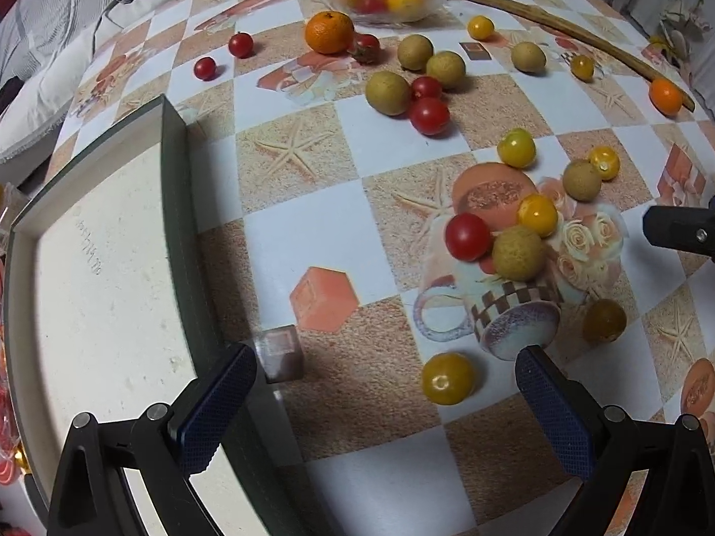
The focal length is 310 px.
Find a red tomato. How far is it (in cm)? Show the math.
Pixel: (466, 235)
Opposite edges: (456, 215), (478, 259)
Size in pixels = sqrt((478 - 456)**2 + (259 - 215)**2) = 49 px
Physical size ~ 2.2 cm
Depth = focal length * physical size / size in pixels = 310 * 2.2 / 49 = 13.9 cm
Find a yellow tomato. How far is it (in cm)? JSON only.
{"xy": [537, 213], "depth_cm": 13.7}
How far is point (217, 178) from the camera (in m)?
0.163
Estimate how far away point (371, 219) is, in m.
0.154
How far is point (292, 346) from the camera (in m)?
0.135
